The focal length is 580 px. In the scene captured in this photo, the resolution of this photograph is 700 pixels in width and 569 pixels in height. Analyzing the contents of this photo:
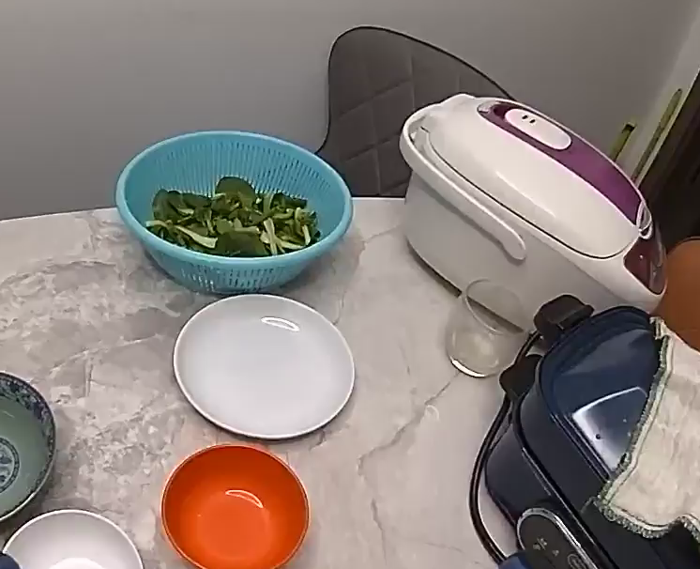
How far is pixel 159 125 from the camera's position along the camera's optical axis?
1053mm

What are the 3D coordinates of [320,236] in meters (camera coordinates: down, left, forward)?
(-0.056, 0.033, 0.663)

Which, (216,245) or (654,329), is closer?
(654,329)

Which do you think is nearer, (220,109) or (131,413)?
(131,413)

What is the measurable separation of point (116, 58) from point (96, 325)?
60.8cm

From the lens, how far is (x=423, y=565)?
0.449m

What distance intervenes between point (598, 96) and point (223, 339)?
1.289 metres

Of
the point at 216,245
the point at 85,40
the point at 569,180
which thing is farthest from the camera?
the point at 85,40

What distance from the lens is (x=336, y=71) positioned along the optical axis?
1110 millimetres

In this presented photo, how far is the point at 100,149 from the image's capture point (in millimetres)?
1035

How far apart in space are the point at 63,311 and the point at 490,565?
49.2cm

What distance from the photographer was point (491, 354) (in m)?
0.629

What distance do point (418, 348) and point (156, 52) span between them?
718mm

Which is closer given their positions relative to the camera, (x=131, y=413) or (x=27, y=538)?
(x=27, y=538)

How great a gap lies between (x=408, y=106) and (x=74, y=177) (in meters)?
0.663

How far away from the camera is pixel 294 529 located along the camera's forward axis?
41.3cm

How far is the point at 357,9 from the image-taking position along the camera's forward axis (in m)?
1.035

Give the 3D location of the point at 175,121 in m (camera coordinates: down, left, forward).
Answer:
(-0.329, 0.327, 1.066)

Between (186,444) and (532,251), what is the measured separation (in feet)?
1.271

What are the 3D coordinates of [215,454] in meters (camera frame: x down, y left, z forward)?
(0.133, 0.105, 0.430)

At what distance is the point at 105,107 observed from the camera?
979 mm

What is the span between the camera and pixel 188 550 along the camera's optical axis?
0.389 m

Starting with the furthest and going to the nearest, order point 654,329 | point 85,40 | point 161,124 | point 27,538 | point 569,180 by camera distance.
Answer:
point 161,124 > point 85,40 > point 569,180 > point 654,329 > point 27,538
